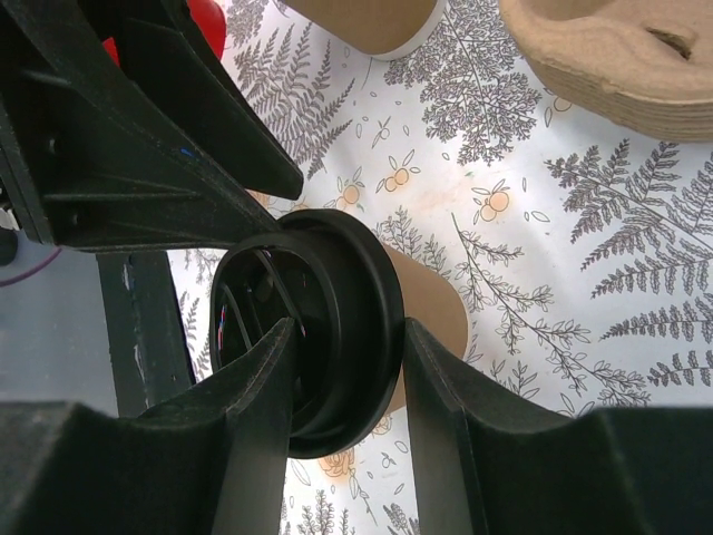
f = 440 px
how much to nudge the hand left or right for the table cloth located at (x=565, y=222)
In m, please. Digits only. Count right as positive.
+0.10

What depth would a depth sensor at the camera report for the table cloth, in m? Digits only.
0.20

